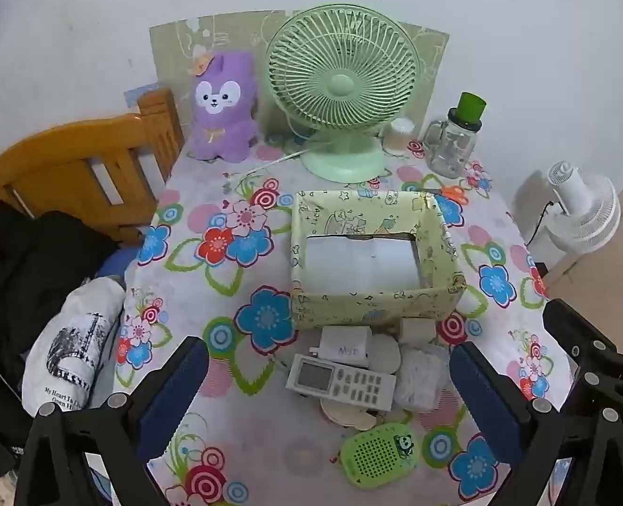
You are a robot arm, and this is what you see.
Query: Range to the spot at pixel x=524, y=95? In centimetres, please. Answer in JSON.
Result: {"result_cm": 50.6}
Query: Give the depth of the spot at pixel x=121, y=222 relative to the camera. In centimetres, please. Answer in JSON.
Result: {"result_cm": 75.1}
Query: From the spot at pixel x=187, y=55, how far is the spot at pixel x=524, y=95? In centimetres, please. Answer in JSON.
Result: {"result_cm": 78.8}
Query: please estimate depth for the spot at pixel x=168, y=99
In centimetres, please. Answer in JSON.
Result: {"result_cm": 48.4}
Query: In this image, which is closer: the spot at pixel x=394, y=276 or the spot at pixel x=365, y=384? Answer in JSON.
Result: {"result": "spot at pixel x=365, y=384"}
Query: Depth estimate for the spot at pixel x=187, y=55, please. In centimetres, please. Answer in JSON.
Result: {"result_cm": 44.5}
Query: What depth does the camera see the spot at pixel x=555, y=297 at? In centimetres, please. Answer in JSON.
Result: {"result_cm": 111.4}
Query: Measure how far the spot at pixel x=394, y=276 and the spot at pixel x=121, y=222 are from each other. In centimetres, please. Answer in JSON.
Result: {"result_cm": 79.6}
